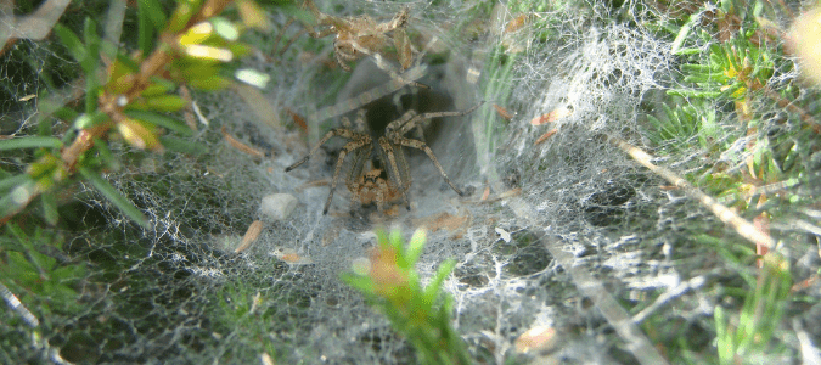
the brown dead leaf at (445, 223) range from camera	0.078 m
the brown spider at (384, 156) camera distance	0.090 m
